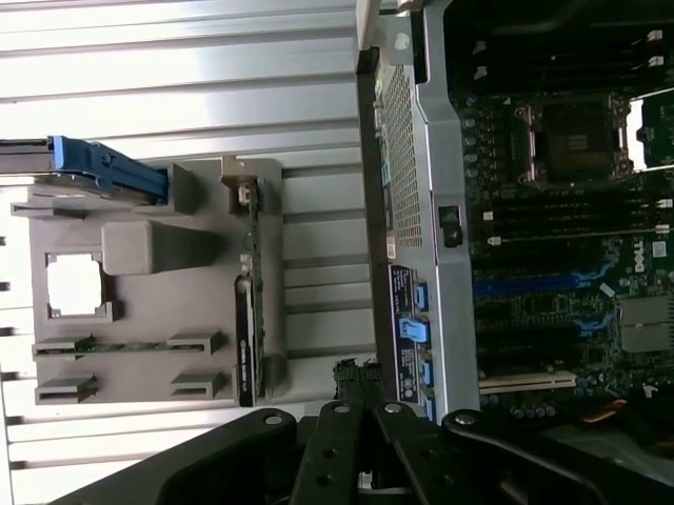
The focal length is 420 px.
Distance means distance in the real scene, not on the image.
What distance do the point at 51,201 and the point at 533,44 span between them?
38.7cm

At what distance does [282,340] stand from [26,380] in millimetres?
233

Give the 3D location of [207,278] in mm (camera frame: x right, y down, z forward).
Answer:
(-111, 18, 358)

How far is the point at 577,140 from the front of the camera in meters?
0.343

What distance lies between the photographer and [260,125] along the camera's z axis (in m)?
0.361

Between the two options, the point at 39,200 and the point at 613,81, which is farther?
the point at 613,81

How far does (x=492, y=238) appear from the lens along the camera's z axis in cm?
32.9

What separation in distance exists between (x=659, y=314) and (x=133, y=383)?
452 millimetres

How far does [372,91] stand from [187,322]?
251 mm

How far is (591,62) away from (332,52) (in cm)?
21.7

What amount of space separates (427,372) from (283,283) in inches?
6.85

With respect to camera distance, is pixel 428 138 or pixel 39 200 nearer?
pixel 428 138

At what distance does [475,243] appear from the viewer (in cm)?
34.6

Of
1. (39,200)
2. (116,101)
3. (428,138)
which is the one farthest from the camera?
(116,101)

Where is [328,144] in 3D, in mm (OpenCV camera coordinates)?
(-7, -99, 362)

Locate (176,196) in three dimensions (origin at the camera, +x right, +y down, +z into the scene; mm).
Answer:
(-124, -48, 321)

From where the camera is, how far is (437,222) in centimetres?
19.7

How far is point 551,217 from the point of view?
0.344 metres

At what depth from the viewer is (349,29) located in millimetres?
358

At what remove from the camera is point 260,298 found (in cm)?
31.9

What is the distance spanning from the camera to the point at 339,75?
1.179 feet

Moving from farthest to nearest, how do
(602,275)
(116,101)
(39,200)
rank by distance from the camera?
(116,101) → (602,275) → (39,200)

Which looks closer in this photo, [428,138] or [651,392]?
[428,138]
